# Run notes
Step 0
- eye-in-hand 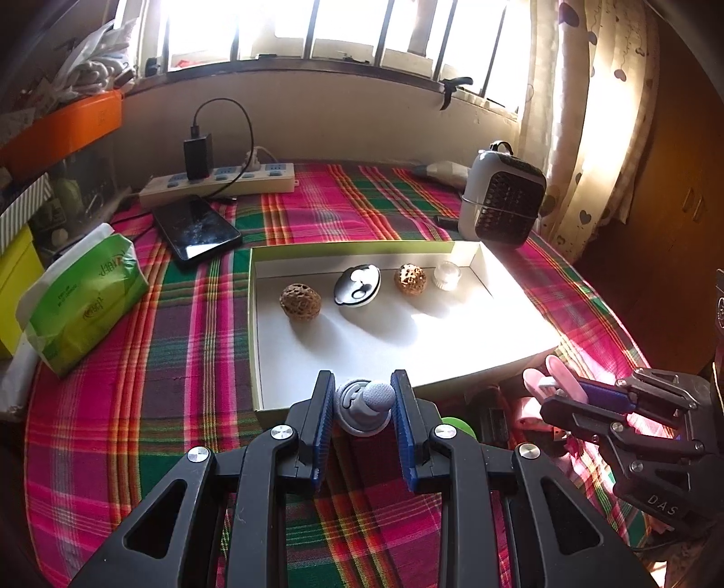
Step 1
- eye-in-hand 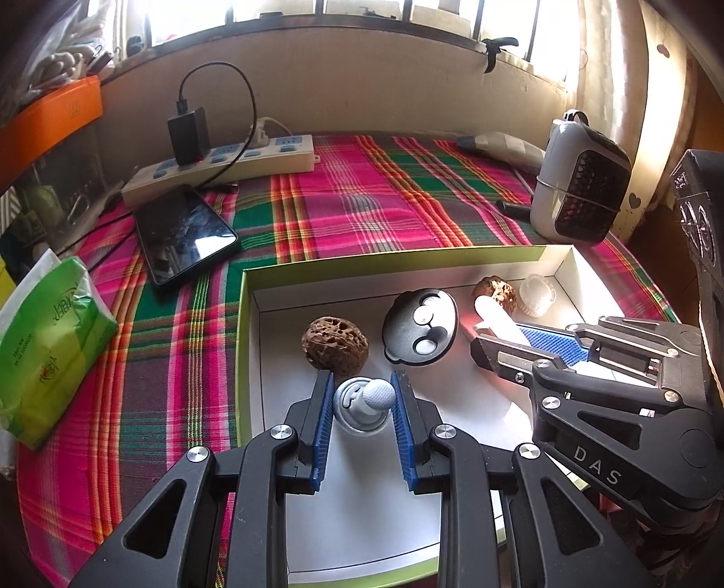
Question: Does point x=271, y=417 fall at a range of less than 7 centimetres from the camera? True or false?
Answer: False

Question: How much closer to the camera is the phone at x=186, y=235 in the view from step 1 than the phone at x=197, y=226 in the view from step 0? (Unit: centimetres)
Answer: 8.5 centimetres

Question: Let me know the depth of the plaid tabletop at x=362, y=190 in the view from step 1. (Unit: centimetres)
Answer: Approx. 26.2 centimetres

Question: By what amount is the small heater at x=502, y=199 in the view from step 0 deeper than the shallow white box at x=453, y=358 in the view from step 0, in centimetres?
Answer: Approx. 8.7 centimetres

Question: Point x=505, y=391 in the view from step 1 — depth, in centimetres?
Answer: Approx. 13.7 centimetres

